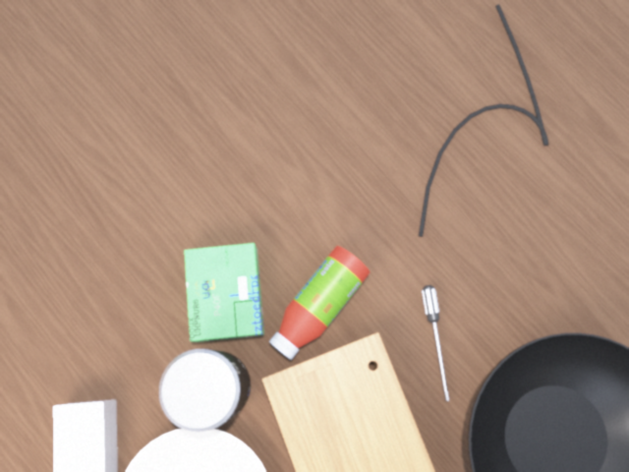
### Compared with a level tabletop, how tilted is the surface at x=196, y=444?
35°

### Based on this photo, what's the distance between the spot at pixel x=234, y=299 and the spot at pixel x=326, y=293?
9.7cm

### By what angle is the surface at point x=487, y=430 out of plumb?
53°

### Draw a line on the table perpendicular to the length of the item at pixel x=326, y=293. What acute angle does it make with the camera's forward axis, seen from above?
51°

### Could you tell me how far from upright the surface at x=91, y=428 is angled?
90°

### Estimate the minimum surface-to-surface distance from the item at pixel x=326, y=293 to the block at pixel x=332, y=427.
0.7cm

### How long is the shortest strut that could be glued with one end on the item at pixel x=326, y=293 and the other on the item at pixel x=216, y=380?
3.7cm

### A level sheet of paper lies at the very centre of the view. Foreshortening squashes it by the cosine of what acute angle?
11°

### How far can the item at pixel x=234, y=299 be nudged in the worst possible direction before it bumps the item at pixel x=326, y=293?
0.9cm

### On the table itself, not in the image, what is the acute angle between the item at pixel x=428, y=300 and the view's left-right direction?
82°

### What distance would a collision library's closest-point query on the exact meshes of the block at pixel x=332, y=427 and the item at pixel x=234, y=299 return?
4.2cm

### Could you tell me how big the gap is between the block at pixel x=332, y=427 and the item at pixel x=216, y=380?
1.5cm

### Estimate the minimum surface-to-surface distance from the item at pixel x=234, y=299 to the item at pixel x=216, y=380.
1.1cm

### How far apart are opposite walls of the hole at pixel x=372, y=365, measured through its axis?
1.0cm

